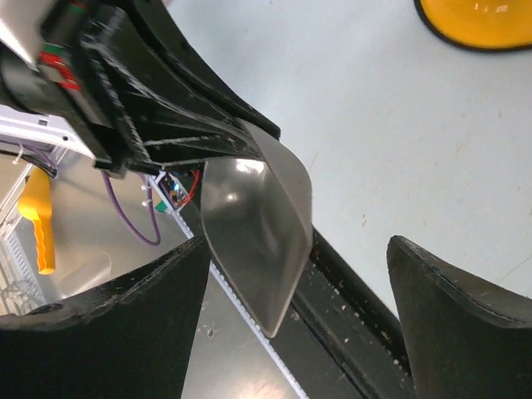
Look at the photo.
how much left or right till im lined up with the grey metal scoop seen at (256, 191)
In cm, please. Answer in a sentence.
I need to move sideways to line up with the grey metal scoop seen at (256, 191), and the move is 2.8 cm left.
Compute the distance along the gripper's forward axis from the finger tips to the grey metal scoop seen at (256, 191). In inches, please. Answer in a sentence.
Along where the gripper points, the separation between its tips and the grey metal scoop seen at (256, 191) is 2.9 in.
